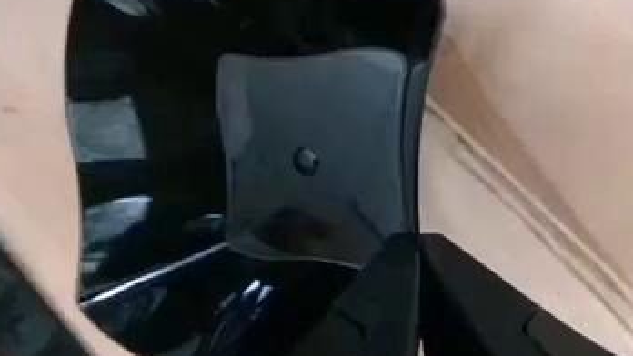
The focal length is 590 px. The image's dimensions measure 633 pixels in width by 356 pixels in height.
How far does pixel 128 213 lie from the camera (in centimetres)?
14.6

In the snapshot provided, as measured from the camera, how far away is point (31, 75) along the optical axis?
196 mm

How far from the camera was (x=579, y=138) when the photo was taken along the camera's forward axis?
0.411ft

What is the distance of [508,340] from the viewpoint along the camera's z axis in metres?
0.065

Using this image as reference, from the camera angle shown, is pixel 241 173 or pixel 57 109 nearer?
pixel 241 173

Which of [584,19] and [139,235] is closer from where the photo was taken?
[584,19]

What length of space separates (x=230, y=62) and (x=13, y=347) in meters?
0.138

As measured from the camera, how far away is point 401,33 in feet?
0.374

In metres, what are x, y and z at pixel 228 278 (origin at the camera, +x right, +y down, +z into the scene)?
(-0.020, 0.023, 0.139)

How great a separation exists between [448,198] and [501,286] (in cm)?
6.1

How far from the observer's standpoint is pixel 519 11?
0.127 metres

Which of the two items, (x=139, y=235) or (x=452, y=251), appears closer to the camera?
(x=452, y=251)

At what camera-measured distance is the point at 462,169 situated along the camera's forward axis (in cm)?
13.8

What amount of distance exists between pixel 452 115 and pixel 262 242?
53 mm

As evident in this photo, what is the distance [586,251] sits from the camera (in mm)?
128

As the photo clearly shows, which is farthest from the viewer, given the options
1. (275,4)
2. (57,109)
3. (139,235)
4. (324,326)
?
(57,109)

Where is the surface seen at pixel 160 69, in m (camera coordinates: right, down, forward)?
(-0.034, -0.024, 0.134)

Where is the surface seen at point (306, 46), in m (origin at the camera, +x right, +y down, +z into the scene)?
(-0.002, -0.027, 0.122)

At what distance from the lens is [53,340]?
20.8 cm

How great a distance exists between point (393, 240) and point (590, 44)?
0.064 metres

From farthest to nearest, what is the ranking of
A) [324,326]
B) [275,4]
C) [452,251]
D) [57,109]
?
[57,109], [275,4], [452,251], [324,326]

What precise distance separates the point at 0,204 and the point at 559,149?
0.183m

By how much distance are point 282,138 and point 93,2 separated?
0.166ft
